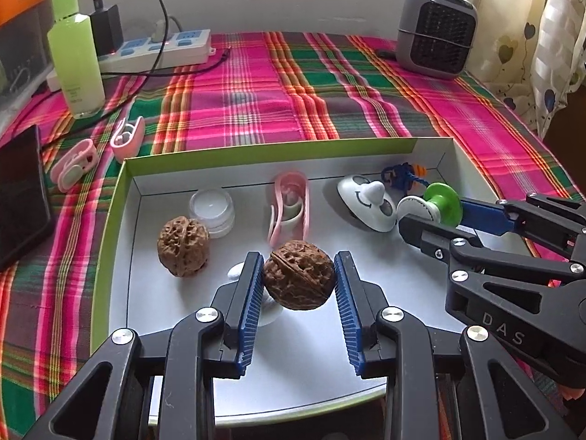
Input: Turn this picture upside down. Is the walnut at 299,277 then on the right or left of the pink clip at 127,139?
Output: Left
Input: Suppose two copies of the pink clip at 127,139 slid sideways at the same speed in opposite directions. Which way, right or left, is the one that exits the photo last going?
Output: Right
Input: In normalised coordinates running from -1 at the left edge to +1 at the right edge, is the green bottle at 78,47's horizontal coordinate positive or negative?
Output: Negative
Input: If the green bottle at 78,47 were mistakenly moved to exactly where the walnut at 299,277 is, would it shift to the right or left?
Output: Right
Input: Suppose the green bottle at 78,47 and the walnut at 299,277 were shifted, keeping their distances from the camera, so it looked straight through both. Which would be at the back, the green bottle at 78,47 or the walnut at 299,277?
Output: The green bottle
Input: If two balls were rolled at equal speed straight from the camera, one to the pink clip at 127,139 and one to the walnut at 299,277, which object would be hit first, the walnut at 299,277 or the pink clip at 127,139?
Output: The walnut
